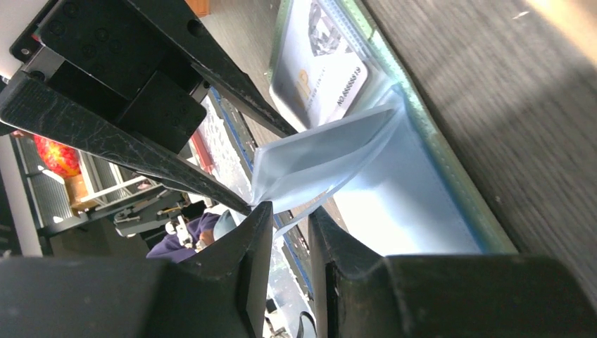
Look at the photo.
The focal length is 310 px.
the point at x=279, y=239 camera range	418 millimeters
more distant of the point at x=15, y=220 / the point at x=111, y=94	the point at x=15, y=220
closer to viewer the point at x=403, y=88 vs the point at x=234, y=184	the point at x=403, y=88
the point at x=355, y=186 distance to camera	162 millimeters
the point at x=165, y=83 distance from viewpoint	179 millimeters
